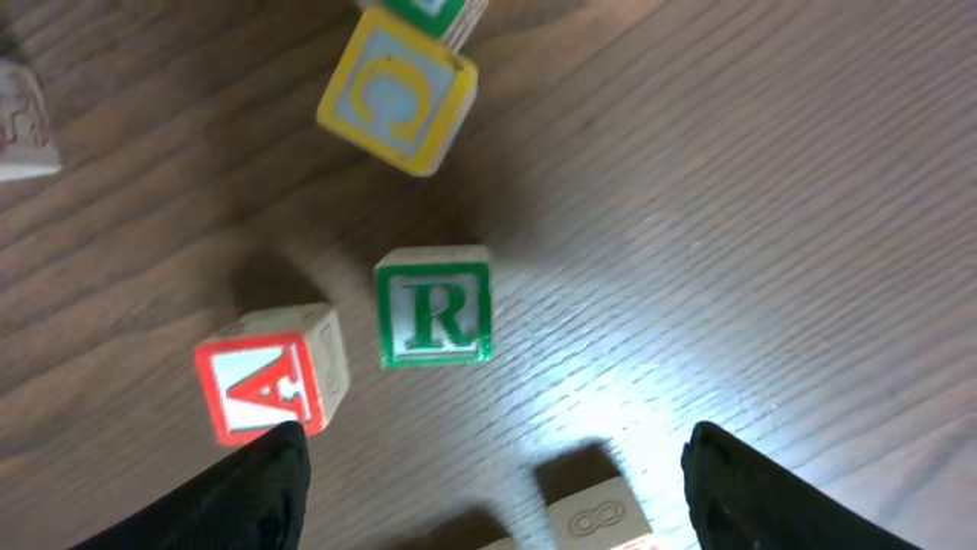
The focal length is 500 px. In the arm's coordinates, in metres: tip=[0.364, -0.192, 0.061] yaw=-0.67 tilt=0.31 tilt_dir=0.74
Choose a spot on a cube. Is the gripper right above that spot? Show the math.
Cube: pixel (274, 388)
Going straight down, the gripper lands at: (478, 346)
Gap right in the image ≈ -0.055 m
Gap up in the image ≈ -0.003 m
Image right, in the arm's axes = (cos(yaw), sin(yaw)) = (cos(-0.67), sin(-0.67)) = (0.784, -0.621)
Image up, in the arm's axes = (-sin(yaw), cos(yaw)) = (0.621, 0.784)
Move = gap right × image right + gap up × image up = -0.055 × (0.784, -0.621) + (-0.003) × (0.621, 0.784) = (-0.045, 0.032) m
New position = tip + move = (0.364, -0.192) + (-0.045, 0.032) = (0.319, -0.160) m
Distance to move = √((-0.045)² + 0.032²) = 0.055 m
Lined up (within 0.02 m)? 0.055 ≥ 0.02, so no
